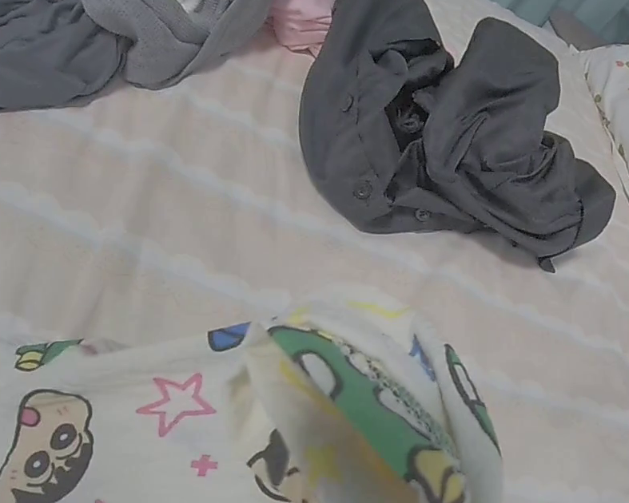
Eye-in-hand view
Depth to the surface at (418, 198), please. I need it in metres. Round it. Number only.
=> 0.33
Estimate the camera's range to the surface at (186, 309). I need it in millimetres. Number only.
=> 257
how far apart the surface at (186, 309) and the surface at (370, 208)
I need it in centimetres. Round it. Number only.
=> 15
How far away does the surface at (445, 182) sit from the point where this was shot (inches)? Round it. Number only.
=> 13
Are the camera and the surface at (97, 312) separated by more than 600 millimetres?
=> Nope.
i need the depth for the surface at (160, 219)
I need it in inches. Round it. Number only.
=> 11
